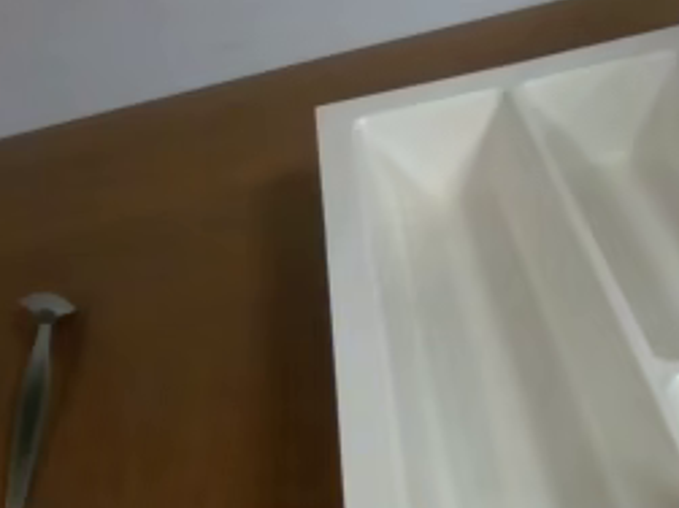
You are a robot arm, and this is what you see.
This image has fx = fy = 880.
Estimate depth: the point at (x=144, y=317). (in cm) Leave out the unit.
41.1
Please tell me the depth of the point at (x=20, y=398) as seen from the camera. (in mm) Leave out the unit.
385
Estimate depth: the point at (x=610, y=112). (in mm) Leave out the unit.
413
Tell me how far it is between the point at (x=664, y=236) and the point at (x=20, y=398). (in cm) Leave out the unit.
28.4
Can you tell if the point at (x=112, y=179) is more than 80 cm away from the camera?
no
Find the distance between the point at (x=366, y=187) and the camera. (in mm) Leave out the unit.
359
